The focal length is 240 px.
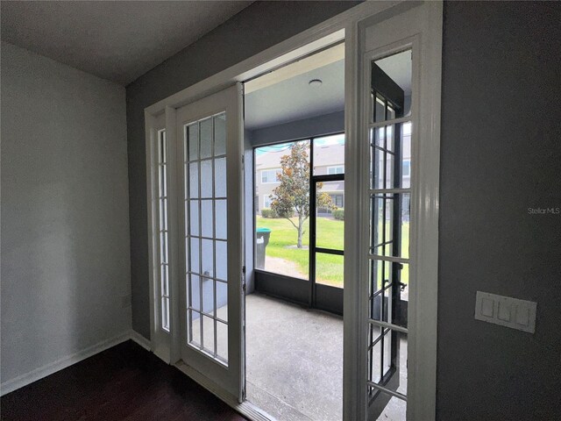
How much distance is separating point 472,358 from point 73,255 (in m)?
2.89

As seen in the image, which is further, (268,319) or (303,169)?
(303,169)

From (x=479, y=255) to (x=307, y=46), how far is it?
1242 millimetres

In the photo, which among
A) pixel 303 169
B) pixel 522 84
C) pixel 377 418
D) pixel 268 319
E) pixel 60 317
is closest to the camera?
pixel 522 84

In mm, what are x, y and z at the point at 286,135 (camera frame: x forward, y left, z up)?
(3824, -89, 1176)

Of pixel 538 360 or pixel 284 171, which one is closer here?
pixel 538 360

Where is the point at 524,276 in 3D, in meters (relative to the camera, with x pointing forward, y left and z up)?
(0.83, -0.83, -0.23)

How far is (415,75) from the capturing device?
1017 mm

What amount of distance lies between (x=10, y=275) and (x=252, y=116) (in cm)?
300

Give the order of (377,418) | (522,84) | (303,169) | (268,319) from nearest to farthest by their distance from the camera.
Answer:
(522,84), (377,418), (268,319), (303,169)

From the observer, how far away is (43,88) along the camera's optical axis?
200 cm

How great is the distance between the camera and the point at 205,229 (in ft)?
6.63

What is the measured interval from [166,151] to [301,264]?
2.70 m

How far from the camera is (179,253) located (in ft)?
7.02

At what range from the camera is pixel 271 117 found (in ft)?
11.7

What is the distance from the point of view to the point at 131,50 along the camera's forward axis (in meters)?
1.94

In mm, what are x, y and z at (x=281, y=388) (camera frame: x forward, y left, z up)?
(1956, -11, -1432)

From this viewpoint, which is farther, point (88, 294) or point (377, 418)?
point (88, 294)

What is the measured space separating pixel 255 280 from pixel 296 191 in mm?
1713

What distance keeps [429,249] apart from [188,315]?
77.2 inches

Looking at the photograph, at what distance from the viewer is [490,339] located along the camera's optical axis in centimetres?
89

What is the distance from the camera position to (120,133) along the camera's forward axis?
250 centimetres

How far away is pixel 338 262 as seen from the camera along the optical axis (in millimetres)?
3418
